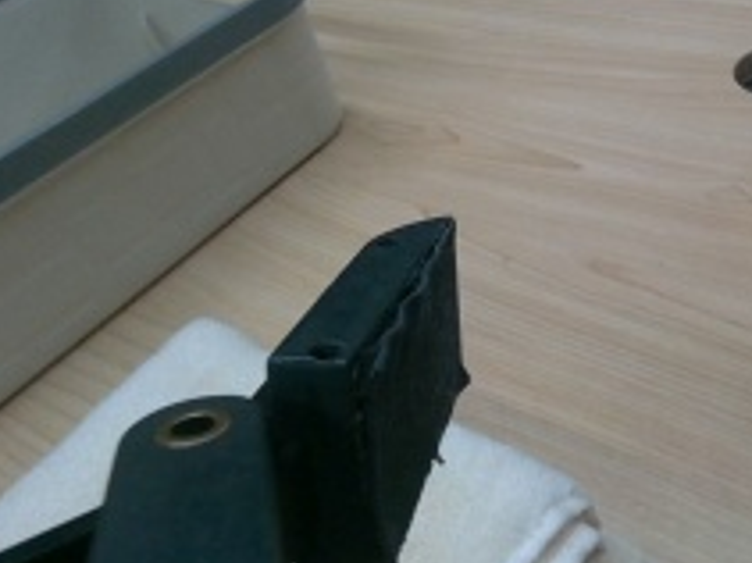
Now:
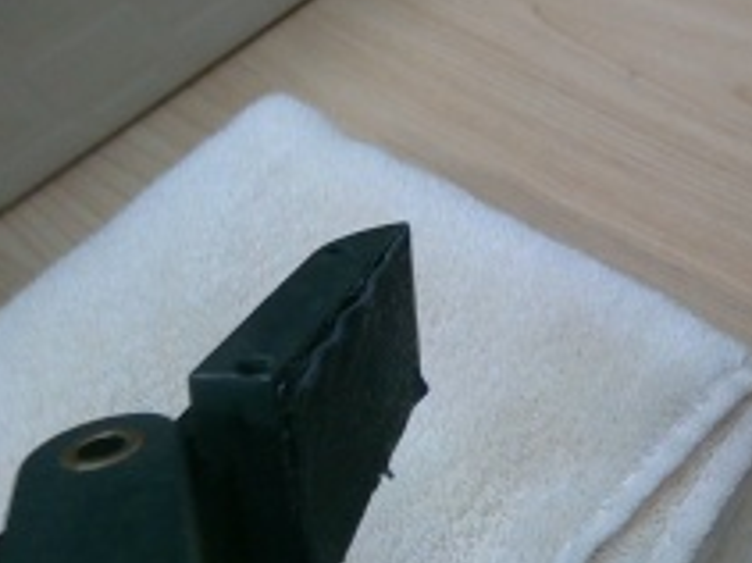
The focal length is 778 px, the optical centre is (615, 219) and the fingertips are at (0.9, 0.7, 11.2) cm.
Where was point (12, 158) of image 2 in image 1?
out of view
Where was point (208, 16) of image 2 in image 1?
[141, 248]
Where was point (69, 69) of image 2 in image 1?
[17, 310]
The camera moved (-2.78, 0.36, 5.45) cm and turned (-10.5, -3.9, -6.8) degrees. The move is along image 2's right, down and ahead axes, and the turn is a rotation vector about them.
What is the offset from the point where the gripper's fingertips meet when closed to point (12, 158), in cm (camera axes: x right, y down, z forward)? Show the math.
In image 1: out of view, so can't triangulate
Estimated depth ~ 25.1 cm
Right of the camera ~ -19.7 cm
Down from the camera ~ -2.0 cm
Offset = (right, down, depth) - fingertips = (-19.7, -2.0, 25.1) - (0.9, 0.7, 11.2) = (-20.6, -2.7, 13.9) cm
Is that point where the fingertips would close? no
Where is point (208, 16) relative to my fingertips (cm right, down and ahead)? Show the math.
In image 1: (141, 248)
Lens distortion: small, but the shift is too small to rely on once the turn is undone
Estimated depth ~ 28.4 cm
Right of the camera ~ -15.0 cm
Down from the camera ~ -7.5 cm
Offset = (right, down, depth) - fingertips = (-15.0, -7.5, 28.4) - (0.9, 0.7, 11.2) = (-15.9, -8.2, 17.2) cm
Is that point where the fingertips would close? no
